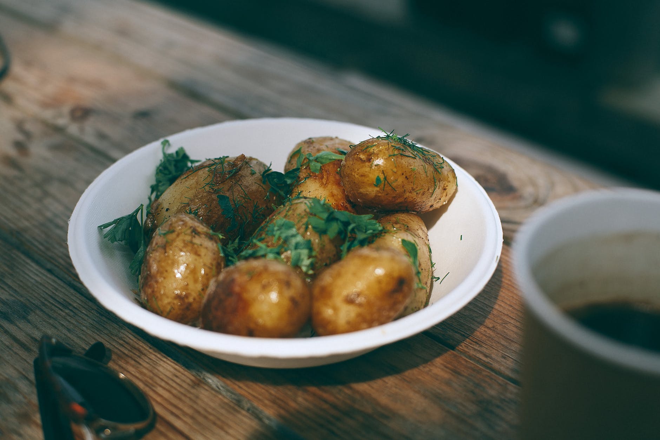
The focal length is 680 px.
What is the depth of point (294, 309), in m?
0.231
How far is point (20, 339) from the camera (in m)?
0.272
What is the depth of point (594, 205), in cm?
19.6
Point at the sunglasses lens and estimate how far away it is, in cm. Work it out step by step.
Pixel: (101, 389)
Endpoints: (53, 356), (144, 419)
Apparent size = sqrt((144 - 53)^2 + (419 - 356)^2) = 111 px
True size ≈ 3.9 cm
Distance = focal length * true size / apparent size = 680 * 3.9 / 111 = 23.9 cm
